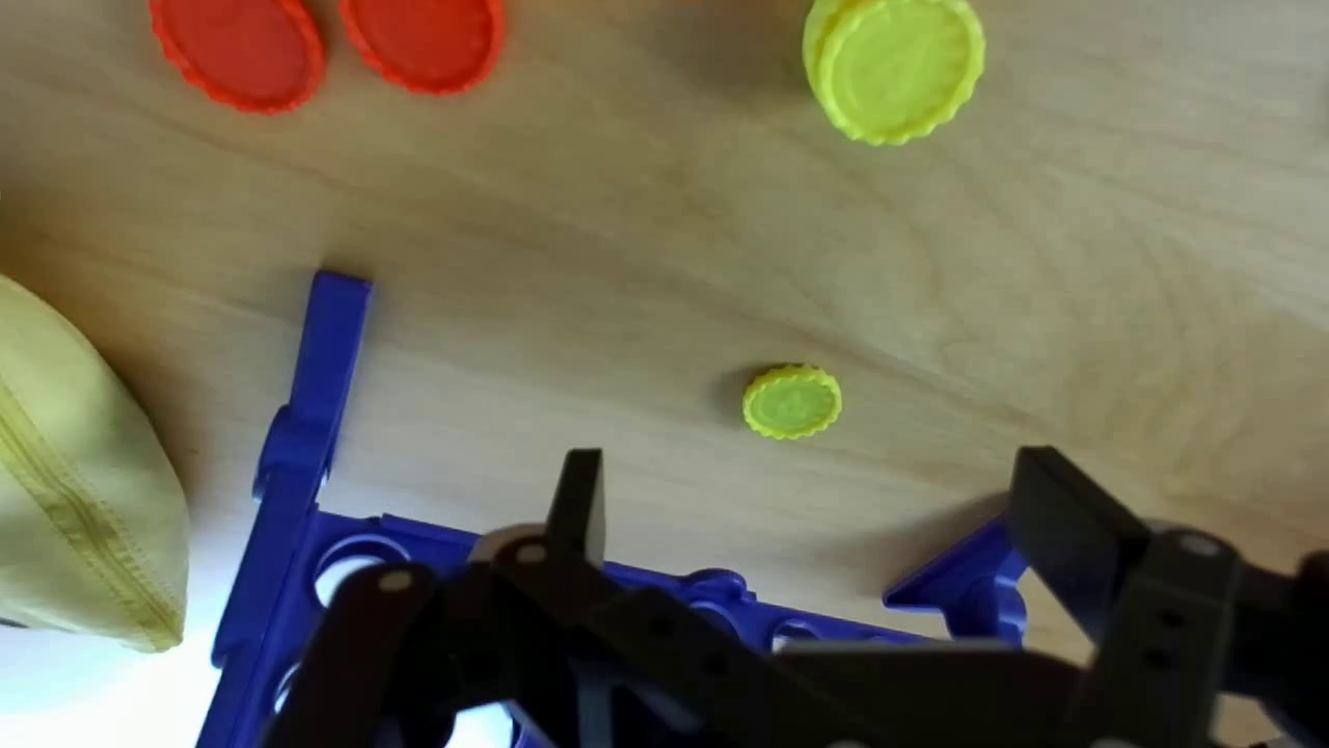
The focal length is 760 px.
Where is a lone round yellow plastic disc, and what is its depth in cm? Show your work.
Position in the image: (791, 402)
Edges: (741, 402), (841, 402)
Size in pixels = 841 - 741 = 100 px
Real size ~ 3.3 cm
Distance = focal length * real size / size in pixels = 760 * 3.3 / 100 = 25.1 cm
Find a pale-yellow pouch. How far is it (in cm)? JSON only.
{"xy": [89, 478], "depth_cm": 23.5}
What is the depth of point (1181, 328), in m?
0.230
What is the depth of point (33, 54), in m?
0.164
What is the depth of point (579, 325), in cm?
22.7
